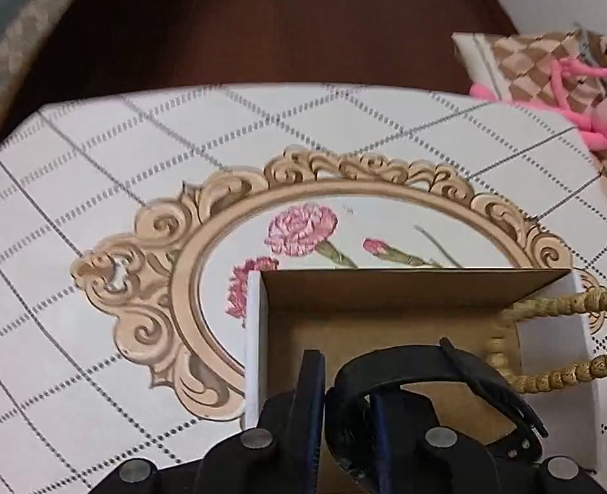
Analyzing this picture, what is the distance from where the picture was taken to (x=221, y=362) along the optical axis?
232mm

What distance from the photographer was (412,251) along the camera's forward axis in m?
0.266

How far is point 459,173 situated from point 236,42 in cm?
90.0

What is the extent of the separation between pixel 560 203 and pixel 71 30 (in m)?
1.375

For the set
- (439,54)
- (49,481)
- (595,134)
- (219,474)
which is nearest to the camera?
(219,474)

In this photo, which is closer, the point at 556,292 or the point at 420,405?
the point at 420,405

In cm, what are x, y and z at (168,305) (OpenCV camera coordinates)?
(-8.7, 3.7, 24.3)

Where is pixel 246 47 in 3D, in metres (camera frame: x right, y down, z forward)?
(-0.162, -0.530, 0.967)

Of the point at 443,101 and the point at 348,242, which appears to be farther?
the point at 443,101

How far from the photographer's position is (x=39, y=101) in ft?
2.865

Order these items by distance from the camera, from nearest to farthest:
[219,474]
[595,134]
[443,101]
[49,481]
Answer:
[219,474]
[49,481]
[443,101]
[595,134]

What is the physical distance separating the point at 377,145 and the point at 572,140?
211 mm

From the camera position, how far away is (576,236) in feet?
0.913

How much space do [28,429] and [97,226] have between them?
0.503ft

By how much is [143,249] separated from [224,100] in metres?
0.139

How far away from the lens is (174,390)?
0.223m

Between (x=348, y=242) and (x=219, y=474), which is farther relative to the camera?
(x=348, y=242)

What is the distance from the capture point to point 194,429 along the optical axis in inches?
8.46

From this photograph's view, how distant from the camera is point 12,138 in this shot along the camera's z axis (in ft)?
0.954

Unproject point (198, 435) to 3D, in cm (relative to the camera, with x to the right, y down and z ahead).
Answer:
(-6.5, 11.1, 21.3)

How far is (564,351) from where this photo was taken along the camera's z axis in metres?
0.188

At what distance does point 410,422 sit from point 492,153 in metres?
0.284

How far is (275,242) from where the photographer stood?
264 mm
